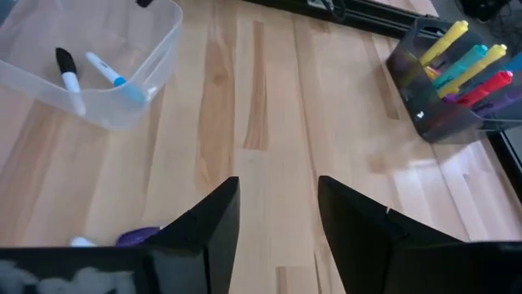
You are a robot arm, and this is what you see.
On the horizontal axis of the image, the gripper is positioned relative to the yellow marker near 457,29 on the left.
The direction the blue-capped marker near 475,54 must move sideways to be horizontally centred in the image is left.
